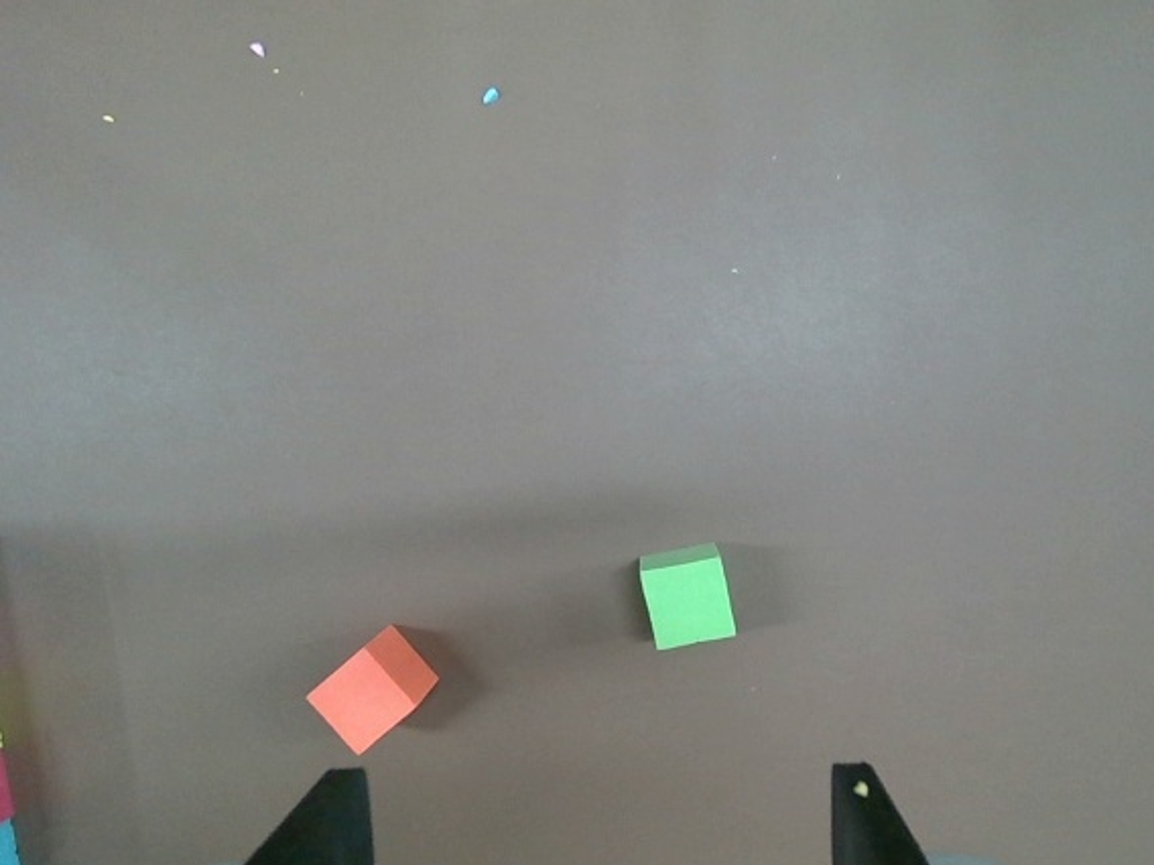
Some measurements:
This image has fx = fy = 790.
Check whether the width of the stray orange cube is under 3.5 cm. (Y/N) N.
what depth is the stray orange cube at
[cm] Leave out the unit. 57.6
